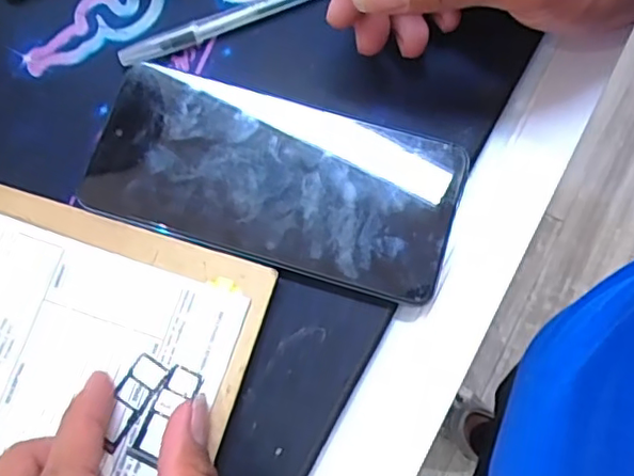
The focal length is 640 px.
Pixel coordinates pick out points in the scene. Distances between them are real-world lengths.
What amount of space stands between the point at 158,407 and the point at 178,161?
0.345 ft

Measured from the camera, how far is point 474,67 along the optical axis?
0.30 meters

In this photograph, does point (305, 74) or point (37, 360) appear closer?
point (37, 360)

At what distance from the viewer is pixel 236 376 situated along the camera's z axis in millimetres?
261

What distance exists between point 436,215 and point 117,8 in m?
0.18

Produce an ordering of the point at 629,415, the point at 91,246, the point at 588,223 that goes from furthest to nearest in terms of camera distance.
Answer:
the point at 588,223 > the point at 91,246 > the point at 629,415

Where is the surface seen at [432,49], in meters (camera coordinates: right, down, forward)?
(0.054, -0.088, 0.299)

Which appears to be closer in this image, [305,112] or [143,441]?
[143,441]

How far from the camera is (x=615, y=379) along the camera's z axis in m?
0.26

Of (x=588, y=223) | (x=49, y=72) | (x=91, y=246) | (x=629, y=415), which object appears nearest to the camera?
(x=629, y=415)

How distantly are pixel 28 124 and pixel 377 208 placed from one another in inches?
6.62

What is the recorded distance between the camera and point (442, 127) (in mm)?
291

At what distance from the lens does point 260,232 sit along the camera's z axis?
27.4 centimetres

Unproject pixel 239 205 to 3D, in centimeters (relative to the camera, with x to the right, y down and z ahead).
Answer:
(-3.4, -1.4, 27.7)

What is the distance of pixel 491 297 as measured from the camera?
280 millimetres

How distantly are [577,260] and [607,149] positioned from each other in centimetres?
26.6

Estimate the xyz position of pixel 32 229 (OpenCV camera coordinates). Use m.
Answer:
(-0.123, -0.003, 0.275)

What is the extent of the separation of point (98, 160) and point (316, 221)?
10.1 centimetres

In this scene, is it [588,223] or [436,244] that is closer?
[436,244]

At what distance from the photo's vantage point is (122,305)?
269 millimetres

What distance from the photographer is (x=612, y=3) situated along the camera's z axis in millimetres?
250

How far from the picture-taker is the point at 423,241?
0.27 metres

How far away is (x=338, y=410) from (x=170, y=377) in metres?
0.07
